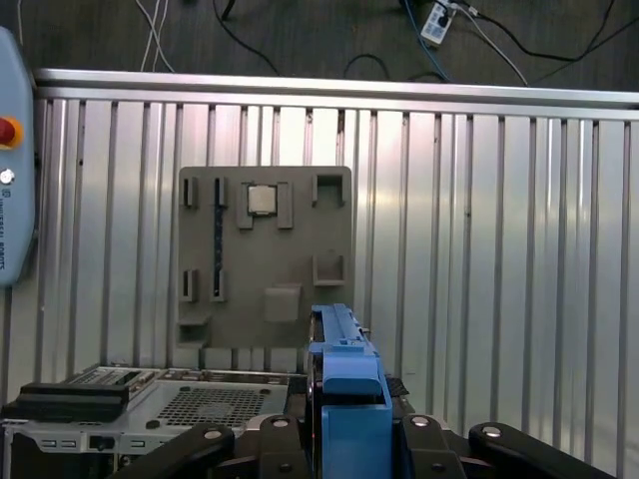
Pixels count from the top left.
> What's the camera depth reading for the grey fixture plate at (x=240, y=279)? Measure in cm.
Depth: 47.4 cm.
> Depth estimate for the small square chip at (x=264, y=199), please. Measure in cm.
46.9 cm from the camera.
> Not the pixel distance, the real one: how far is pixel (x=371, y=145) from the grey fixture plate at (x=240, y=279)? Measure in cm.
I get 23.2 cm.
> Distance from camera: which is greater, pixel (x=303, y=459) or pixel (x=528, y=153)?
That would be pixel (x=528, y=153).
